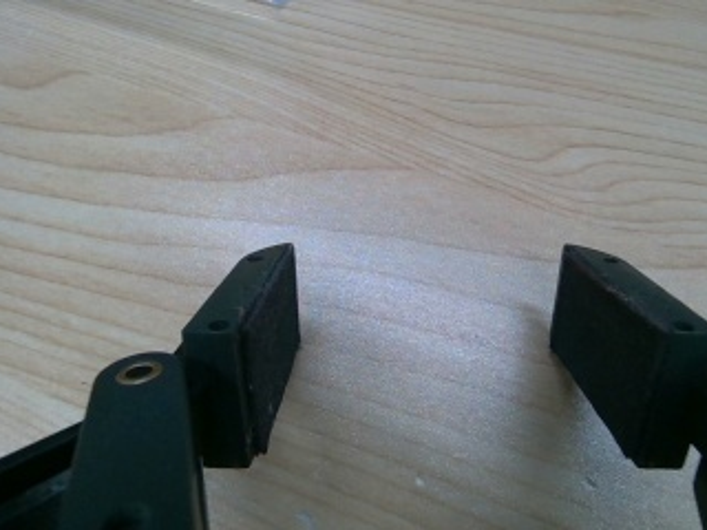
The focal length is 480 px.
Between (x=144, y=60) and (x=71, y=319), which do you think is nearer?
(x=71, y=319)

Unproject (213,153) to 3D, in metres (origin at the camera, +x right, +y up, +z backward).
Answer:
(-0.038, 0.031, -0.133)

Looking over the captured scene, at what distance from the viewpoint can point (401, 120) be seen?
13.6cm

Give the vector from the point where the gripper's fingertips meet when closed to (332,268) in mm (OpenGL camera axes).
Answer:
(-21, 3, -5)

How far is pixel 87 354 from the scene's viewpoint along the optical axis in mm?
107

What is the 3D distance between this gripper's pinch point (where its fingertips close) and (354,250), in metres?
0.02

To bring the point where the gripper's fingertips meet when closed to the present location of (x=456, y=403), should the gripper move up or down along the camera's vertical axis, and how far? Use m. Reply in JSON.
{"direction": "down", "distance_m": 0.025}

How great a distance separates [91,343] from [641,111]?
0.518 feet

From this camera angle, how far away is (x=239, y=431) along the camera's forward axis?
0.07 m

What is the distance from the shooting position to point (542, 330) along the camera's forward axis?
0.10m

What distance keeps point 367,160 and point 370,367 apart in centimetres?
5.8

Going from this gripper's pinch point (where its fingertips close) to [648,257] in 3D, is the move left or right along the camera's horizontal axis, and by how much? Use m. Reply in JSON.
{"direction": "right", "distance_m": 0.056}

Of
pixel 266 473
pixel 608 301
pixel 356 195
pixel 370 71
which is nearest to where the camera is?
pixel 608 301

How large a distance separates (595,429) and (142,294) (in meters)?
0.10

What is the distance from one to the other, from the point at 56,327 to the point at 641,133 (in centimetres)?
15.9

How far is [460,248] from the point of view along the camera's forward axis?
115 mm

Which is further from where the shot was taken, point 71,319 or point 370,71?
point 370,71

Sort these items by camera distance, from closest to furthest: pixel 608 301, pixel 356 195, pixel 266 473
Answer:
pixel 608 301 → pixel 266 473 → pixel 356 195

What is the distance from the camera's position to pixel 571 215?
11.8 cm

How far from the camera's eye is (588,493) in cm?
8.7

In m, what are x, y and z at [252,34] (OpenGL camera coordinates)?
(-0.033, 0.076, -0.158)

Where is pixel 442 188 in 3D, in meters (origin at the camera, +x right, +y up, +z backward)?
(0.024, 0.020, -0.124)

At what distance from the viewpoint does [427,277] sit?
0.11m

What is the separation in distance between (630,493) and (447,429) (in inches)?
1.43

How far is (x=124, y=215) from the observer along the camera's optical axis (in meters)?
0.12

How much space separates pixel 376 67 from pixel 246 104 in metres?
0.04

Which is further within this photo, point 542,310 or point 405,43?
point 405,43
